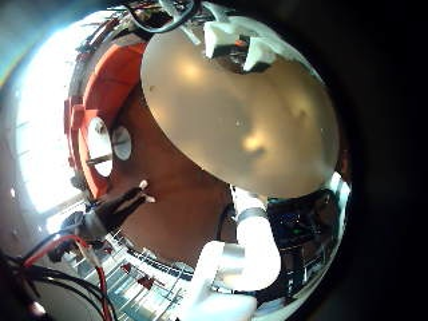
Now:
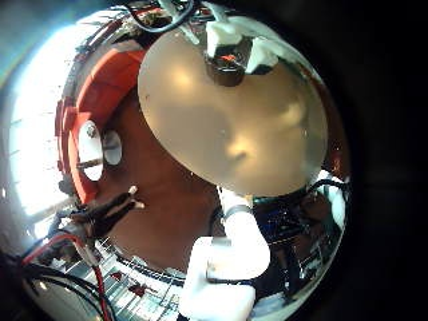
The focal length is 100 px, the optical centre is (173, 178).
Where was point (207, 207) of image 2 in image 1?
[219, 203]
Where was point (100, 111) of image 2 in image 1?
[108, 108]
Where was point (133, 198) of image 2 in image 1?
[143, 193]
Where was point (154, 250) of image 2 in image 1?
[164, 243]
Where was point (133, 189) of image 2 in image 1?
[143, 183]
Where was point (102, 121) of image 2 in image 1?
[110, 117]
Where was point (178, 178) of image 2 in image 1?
[189, 173]
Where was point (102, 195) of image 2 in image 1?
[113, 190]
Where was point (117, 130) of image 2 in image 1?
[125, 125]
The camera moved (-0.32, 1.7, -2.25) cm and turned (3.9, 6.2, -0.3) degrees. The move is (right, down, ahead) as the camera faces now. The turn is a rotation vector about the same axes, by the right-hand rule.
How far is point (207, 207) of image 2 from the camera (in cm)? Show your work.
Match in image 1: (219, 203)
Lens distortion: small
Without the rotation = (219, 203) rotated by (-3.9, -6.2, 0.3) degrees = (207, 209)
Disparity in y = 209 − 207 = 2 px, too small to triangulate
Estimated depth ≈ 122.6 cm
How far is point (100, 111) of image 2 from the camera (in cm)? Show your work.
Match in image 1: (108, 108)
Lens distortion: too large to triangulate
Estimated depth ≈ 106.9 cm
